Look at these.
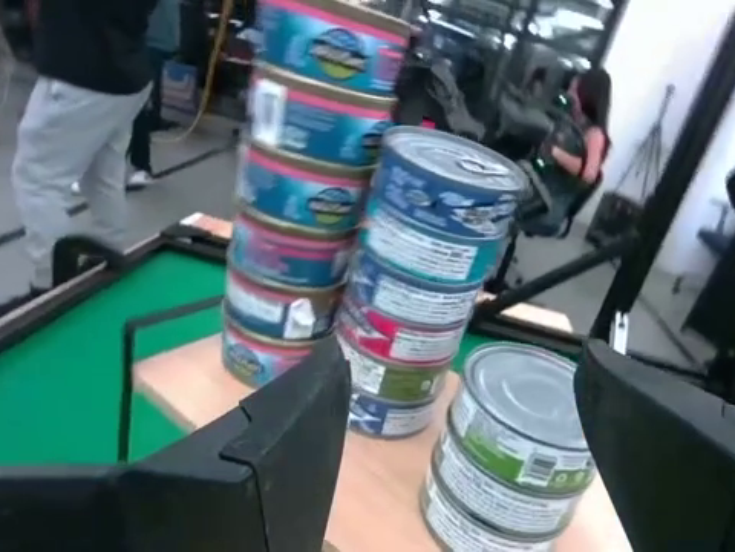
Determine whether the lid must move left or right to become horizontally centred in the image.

left

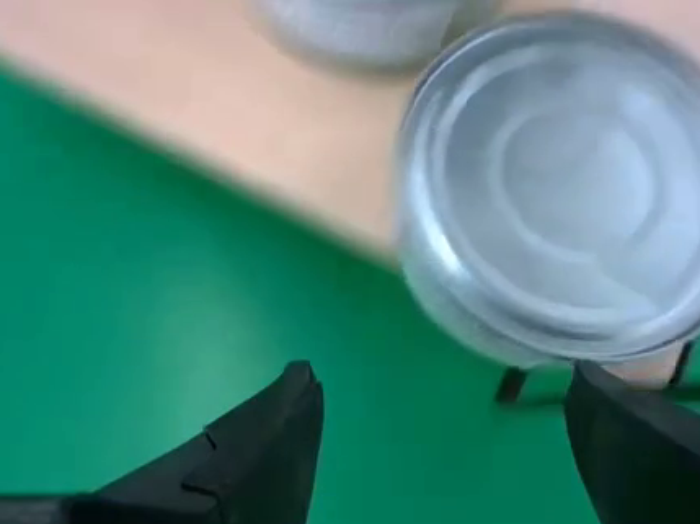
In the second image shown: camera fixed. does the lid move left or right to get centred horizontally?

left

